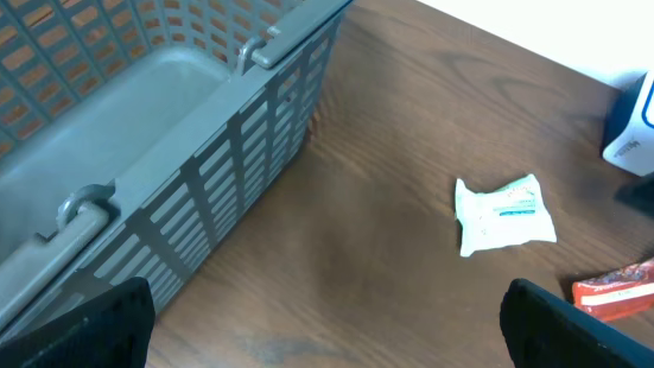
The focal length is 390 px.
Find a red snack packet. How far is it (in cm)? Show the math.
Pixel: (621, 293)
Edge pixels: (627, 266), (642, 310)
Span in the image = √((642 − 627)² + (310 − 266)²) = 46 px
Actual span ≈ 5.0 cm
Depth = focal length × actual span ÷ span in the image = 390 × 5.0 ÷ 46 = 42.4 cm
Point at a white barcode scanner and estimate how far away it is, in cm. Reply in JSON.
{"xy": [652, 132], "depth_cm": 46.6}
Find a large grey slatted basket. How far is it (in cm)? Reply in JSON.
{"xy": [135, 58], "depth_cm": 48.1}
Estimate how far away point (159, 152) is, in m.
0.162
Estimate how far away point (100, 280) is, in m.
0.194
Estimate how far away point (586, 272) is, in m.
0.442
